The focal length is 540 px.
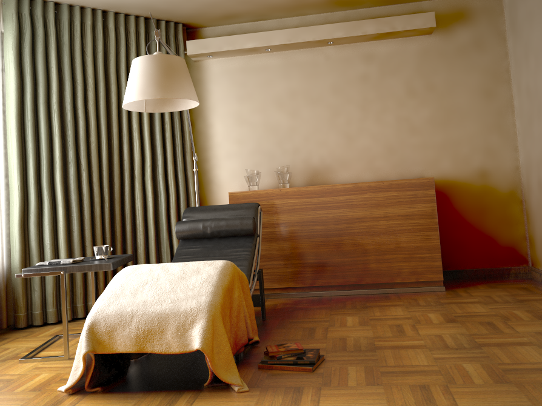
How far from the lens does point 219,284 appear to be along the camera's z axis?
259 cm

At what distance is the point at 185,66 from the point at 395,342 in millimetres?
1940

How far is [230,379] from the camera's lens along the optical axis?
2.39 metres

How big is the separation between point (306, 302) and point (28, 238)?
2149 millimetres

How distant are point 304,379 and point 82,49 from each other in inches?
126

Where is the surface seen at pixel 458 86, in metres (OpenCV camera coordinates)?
(1.64, -1.02, 4.66)

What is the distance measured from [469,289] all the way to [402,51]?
6.91 feet

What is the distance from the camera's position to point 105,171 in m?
4.30

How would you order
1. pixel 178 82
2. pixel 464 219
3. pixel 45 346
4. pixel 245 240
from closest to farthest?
pixel 178 82 → pixel 45 346 → pixel 245 240 → pixel 464 219

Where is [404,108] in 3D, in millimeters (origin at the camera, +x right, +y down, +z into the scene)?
(1185, -842, 4722)

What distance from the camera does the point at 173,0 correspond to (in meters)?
4.21

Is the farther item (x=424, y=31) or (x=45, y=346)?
(x=424, y=31)

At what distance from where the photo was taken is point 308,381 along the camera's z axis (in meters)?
2.44

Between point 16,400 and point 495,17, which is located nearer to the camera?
point 16,400

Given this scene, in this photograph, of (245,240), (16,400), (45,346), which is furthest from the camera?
(245,240)

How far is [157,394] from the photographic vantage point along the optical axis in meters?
2.41

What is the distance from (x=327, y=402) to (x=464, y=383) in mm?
588

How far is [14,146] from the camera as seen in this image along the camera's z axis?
3.88 metres

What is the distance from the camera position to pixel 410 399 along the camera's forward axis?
7.12 feet

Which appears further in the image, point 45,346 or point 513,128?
point 513,128

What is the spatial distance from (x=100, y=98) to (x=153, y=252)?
135 centimetres

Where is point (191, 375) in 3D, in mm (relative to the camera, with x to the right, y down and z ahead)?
(-384, 826, 2636)

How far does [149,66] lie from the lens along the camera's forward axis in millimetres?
2945
